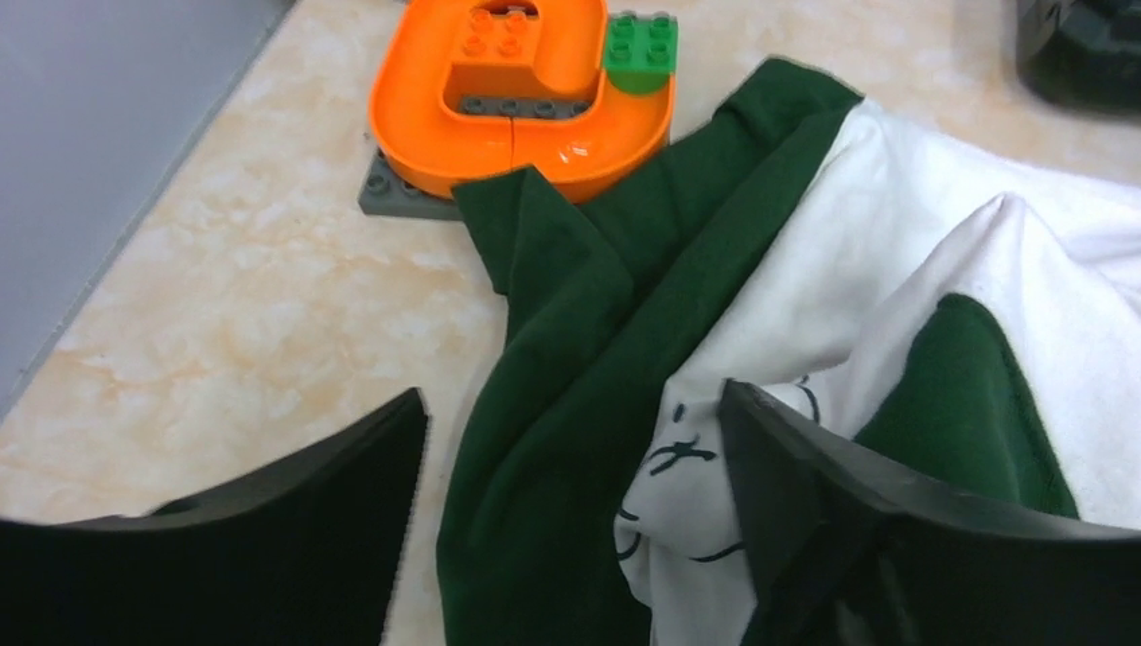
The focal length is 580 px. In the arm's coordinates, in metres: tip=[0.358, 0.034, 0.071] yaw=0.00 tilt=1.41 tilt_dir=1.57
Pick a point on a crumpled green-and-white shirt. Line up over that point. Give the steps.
Crumpled green-and-white shirt: at (861, 242)
Where the gripper would land: (584, 442)
Offset right in the picture ~ 0.093 m
Offset up in the picture ~ 0.061 m
Picture right, in the arm's axes = (cos(yaw), sin(yaw)) = (cos(0.00), sin(0.00)) = (1.000, 0.000)
Picture up, in the arm's axes = (-sin(yaw), cos(yaw)) = (0.000, 1.000)
Move = offset right * picture right + offset up * picture up = 0.093 * (1.000, 0.000) + 0.061 * (0.000, 1.000) = (0.093, 0.061) m
Goal = tip + move = (0.358, 0.034) + (0.093, 0.061) = (0.451, 0.095) m
Length of the move = sqrt(0.093**2 + 0.061**2) = 0.111 m
Already lined up (within 0.02 m)? 0.111 >= 0.02, so no
